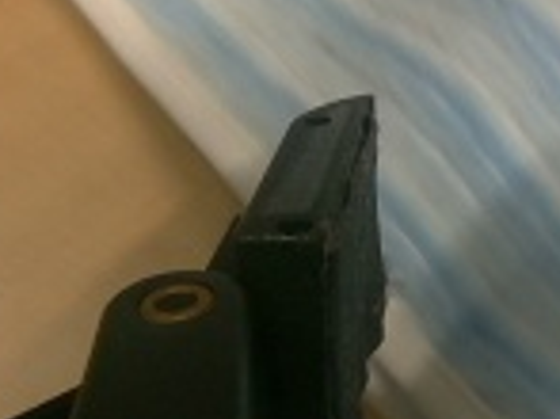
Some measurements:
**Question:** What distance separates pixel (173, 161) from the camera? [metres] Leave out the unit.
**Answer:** 0.141

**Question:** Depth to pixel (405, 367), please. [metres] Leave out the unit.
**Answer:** 0.127

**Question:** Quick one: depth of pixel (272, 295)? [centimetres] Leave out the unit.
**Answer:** 7.8

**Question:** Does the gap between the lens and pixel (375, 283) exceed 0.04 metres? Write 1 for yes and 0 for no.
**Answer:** 1

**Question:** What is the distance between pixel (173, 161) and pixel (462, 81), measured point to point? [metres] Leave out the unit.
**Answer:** 0.051

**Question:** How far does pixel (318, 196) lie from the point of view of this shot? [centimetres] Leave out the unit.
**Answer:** 8.2

